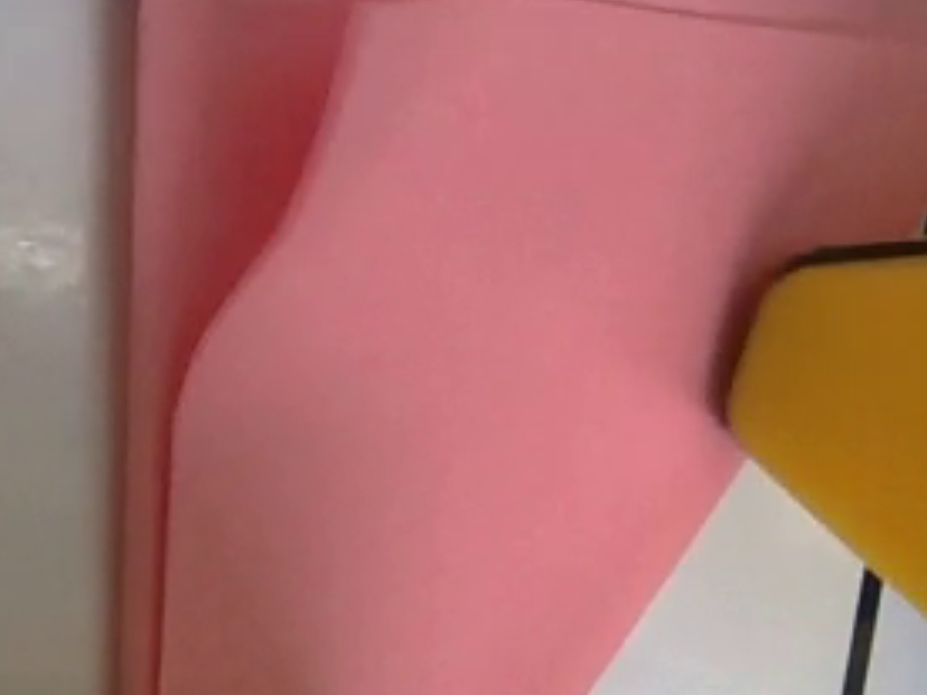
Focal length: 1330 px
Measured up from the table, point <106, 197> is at 0 millimetres.
